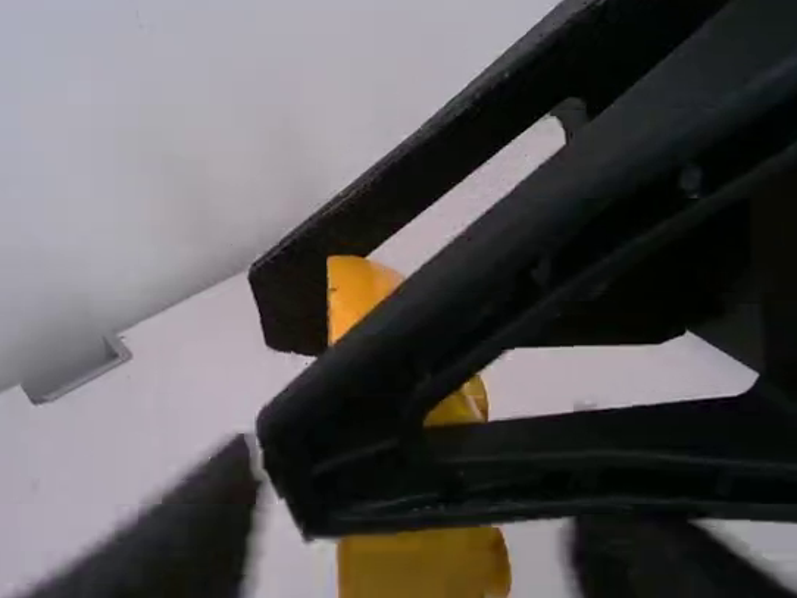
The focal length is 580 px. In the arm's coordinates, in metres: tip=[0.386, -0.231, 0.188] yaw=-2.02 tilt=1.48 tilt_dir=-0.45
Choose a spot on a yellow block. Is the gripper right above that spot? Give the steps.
Yellow block: pixel (425, 564)
Spot straight below the gripper: below the image
Error right in the image ≈ 0.002 m
Error up in the image ≈ -0.019 m (measured in the arm's xy plane; from this camera angle, the point appears above the landing spot)
Image right, in the arm's axes = (cos(yaw), sin(yaw)) = (cos(-2.02), sin(-2.02)) = (-0.434, -0.901)
Image up, in the arm's axes = (-sin(yaw), cos(yaw)) = (0.901, -0.434)
Move = error right * image right + error up * image up = 0.002 * (-0.434, -0.901) + (-0.019) * (0.901, -0.434) = (-0.018, 0.006) m
Goal = tip + move = (0.386, -0.231) + (-0.018, 0.006) = (0.368, -0.225) m
Distance to move = sqrt((-0.018)^2 + 0.006^2) = 0.019 m
Lined up (within 0.02 m)? 0.019 < 0.02, so yes
